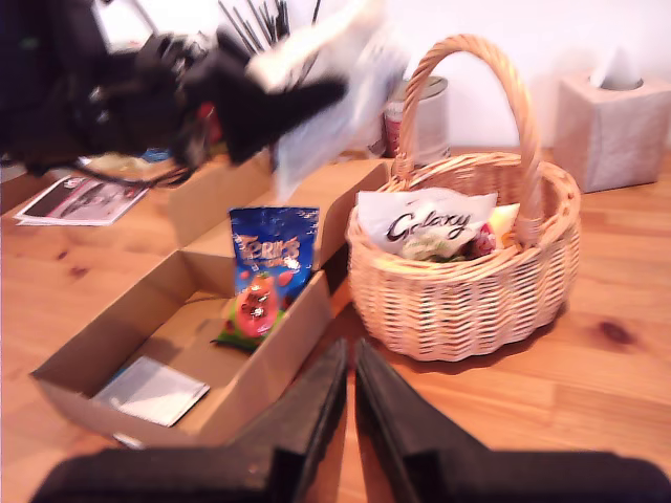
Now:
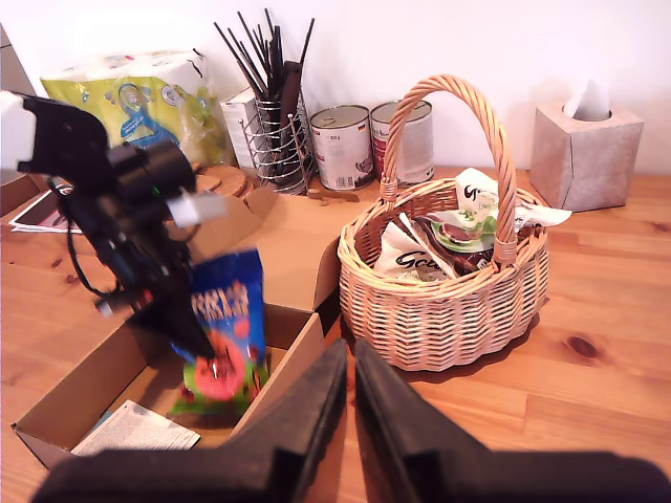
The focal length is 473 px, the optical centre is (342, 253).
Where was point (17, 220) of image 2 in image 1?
[24, 212]
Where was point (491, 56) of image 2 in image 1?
[510, 25]
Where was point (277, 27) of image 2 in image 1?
[283, 3]
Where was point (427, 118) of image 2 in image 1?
[442, 95]
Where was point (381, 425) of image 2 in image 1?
on the gripper
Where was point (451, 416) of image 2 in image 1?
[471, 409]
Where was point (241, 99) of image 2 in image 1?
hidden
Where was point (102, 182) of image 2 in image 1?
moved
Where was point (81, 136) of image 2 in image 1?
moved
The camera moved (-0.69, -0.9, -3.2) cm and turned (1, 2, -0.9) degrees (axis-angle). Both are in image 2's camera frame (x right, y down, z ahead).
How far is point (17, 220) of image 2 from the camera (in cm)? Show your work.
In image 1: (24, 212)
Lens distortion: small
With the camera's turn undone = (24, 212) rotated by (-1, -2, 0.9) degrees = (1, 214)
Disparity in x = 1 − 17 = -16 px
Pixels from centre = 1 − 342 = -341 px
Depth = (focal length × move right − pixels from centre × move ahead) / disparity = (473 × (-0.69) − (-341) × (-3.2)) / (-16) = (-326.37 − 1091.2) / (-16) = -1417.57 / (-16) = 88.6 cm
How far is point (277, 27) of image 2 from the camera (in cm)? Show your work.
In image 1: (283, 3)
Lens distortion: small
With the camera's turn undone = (283, 3) rotated by (-1, -2, 0.9) degrees = (271, 11)
Disparity in y = 11 − 27 = -16 px
Pixels from centre = 11 − 253 = -242 px
Depth = (focal length × move down − pixels from centre × move ahead) / disparity = (473 × (-0.9) − (-242) × (-3.2)) / (-16) = (-425.7 − 774.4) / (-16) = -1200.1 / (-16) = 75.0 cm
